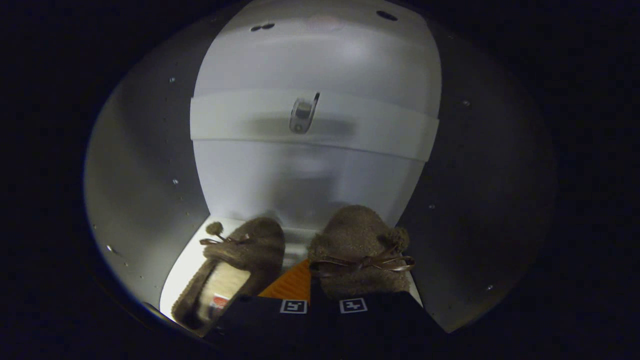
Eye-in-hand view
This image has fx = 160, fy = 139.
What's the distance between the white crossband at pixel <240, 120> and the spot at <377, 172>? 182 mm
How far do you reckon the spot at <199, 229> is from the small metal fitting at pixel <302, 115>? 263 mm
